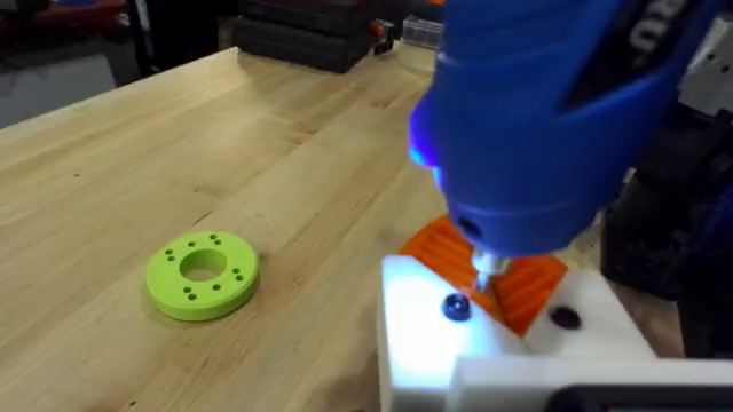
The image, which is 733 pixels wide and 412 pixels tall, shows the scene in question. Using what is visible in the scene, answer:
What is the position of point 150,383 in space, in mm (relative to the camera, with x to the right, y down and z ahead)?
(-146, 120, 287)

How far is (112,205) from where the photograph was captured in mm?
427

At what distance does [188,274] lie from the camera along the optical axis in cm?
36.0

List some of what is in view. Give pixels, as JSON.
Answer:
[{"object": "white holder", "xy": [459, 342]}]

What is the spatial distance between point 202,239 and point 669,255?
444mm

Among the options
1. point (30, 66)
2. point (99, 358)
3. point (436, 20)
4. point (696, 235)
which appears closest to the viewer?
point (99, 358)

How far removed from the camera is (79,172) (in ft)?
1.52

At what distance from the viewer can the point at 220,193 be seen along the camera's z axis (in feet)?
1.51

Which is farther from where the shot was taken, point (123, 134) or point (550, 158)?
point (123, 134)

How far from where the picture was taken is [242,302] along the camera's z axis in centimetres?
34.3

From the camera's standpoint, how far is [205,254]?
0.37 m

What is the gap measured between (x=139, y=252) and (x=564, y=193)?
0.39 meters

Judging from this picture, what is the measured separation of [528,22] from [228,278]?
1.049 feet

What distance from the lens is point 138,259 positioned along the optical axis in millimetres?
374

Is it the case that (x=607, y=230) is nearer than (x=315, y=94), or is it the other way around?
(x=607, y=230)

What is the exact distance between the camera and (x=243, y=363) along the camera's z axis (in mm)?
306

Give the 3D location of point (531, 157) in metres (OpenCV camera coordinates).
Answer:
(0.031, -0.010, 0.076)

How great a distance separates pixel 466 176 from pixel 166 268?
320 mm
